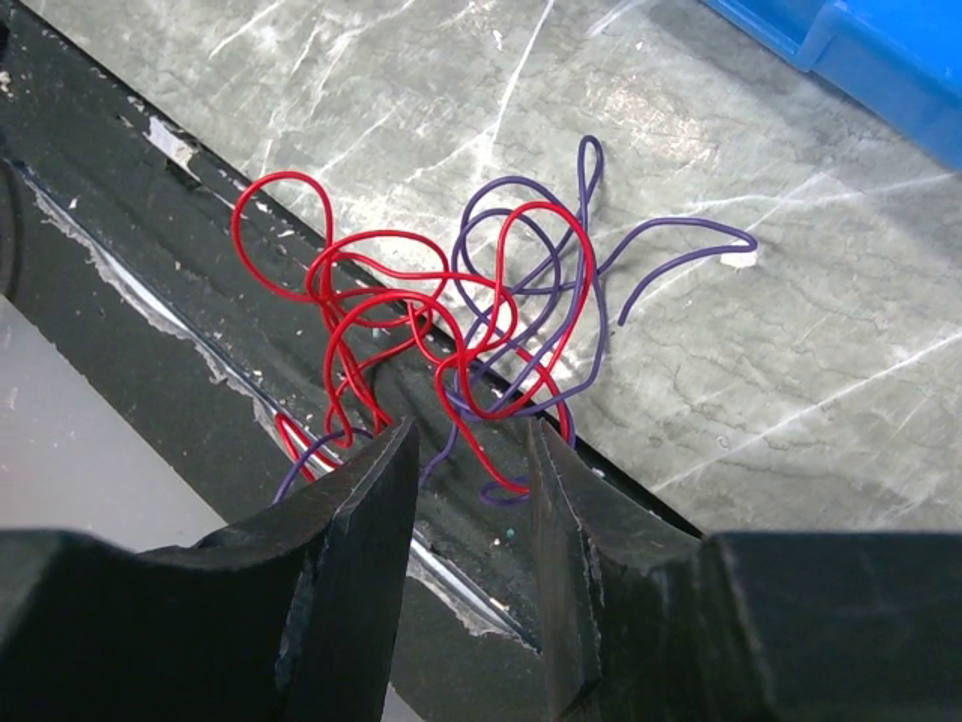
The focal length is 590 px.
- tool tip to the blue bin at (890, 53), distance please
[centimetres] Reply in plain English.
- roughly 11.6 centimeters
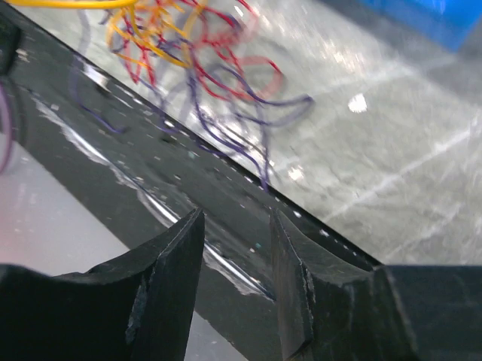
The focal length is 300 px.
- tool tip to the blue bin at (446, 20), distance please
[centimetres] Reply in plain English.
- roughly 11.9 centimeters
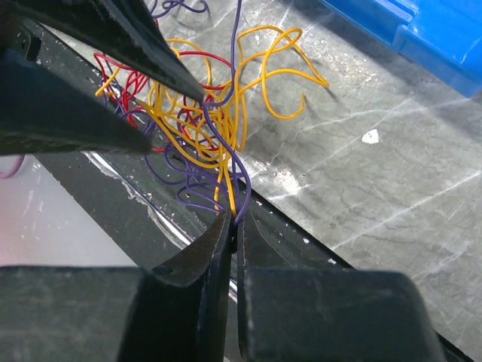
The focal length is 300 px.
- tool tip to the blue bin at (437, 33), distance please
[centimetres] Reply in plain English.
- roughly 11.6 centimeters
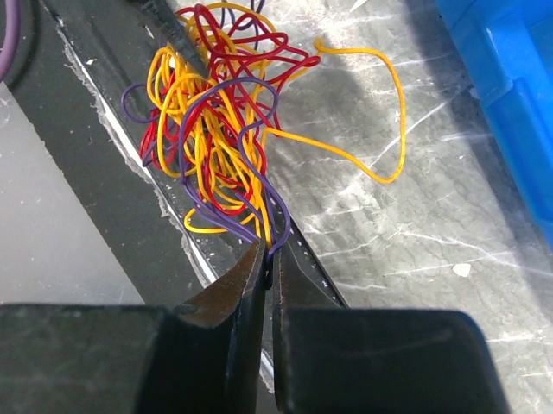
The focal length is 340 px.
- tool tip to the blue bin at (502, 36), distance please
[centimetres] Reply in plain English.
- roughly 13.5 centimeters
